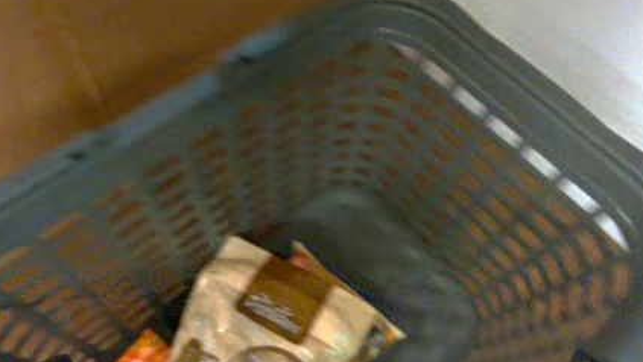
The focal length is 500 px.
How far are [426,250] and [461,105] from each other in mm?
194

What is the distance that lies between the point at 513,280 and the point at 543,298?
43 mm

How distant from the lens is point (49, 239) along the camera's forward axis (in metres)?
0.301

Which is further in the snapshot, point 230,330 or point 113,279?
point 230,330

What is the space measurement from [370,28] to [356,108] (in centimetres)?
8.8

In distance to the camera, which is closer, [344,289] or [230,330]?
[230,330]

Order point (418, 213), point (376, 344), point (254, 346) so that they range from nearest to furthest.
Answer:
point (254, 346), point (376, 344), point (418, 213)

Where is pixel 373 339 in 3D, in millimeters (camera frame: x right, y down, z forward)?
(48, 148, 451)

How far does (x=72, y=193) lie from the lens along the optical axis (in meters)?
0.290

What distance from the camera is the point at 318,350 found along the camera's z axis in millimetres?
423

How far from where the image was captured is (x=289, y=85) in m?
0.363

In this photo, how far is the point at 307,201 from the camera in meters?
0.537

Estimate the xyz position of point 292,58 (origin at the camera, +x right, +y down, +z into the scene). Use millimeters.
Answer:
(-20, -84, 344)

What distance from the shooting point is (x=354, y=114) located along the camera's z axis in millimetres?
448

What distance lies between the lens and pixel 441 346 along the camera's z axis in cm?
49.2

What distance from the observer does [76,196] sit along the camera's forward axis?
29.4 cm

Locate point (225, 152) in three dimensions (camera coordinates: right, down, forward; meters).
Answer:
(-0.071, -0.021, 0.369)

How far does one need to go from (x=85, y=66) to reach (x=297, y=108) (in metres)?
0.182

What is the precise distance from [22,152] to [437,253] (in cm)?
40.6

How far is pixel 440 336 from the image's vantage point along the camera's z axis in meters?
0.497

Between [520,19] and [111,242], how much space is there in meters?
0.487

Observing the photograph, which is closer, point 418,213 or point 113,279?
point 113,279

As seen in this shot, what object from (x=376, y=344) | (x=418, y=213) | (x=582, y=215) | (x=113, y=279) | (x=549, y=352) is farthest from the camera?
(x=418, y=213)
